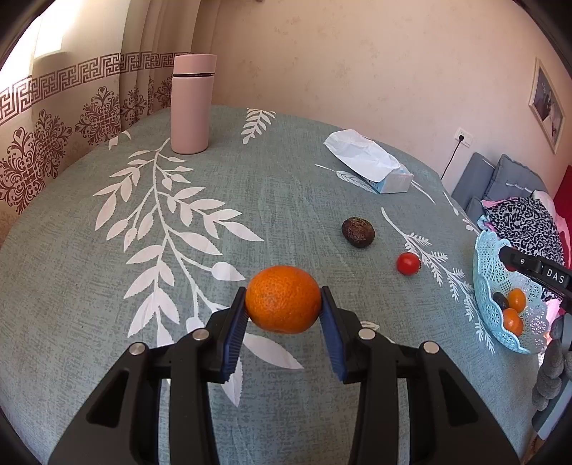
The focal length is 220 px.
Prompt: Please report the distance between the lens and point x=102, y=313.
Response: Looks like 11.8 centimeters.

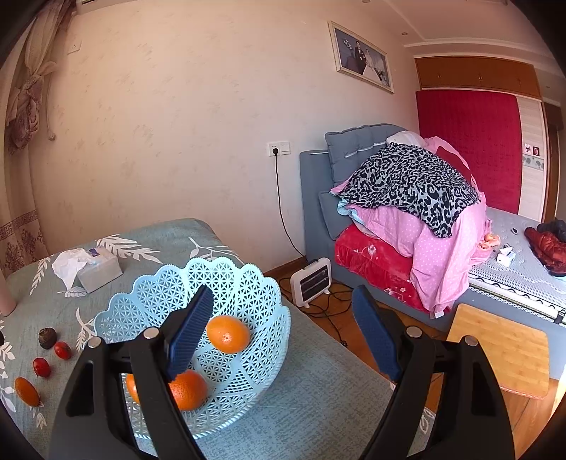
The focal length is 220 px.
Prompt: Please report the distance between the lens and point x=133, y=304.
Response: Looks like 21.4 centimeters.

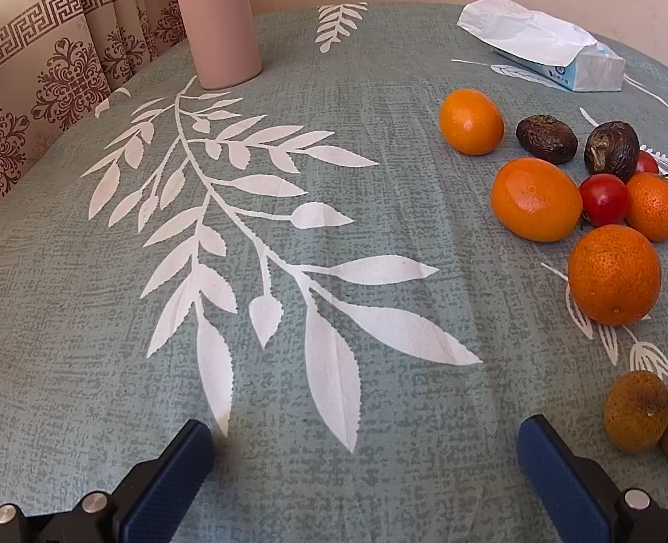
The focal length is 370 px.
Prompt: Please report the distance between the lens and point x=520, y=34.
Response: Looks like 26.6 centimeters.

